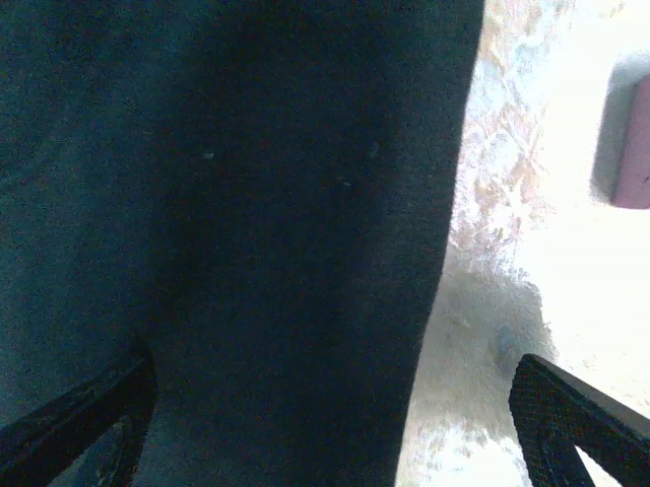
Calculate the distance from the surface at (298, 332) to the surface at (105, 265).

About 0.051 metres.

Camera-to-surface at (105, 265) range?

Roughly 0.098 metres.

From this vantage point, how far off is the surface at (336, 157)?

0.098 metres or so.

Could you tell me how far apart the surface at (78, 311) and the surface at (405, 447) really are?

0.092 metres or so.

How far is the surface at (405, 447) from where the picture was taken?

Approximately 0.106 metres.

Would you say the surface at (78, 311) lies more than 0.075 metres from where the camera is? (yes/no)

yes

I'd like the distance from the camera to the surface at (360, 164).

0.097 metres, roughly.

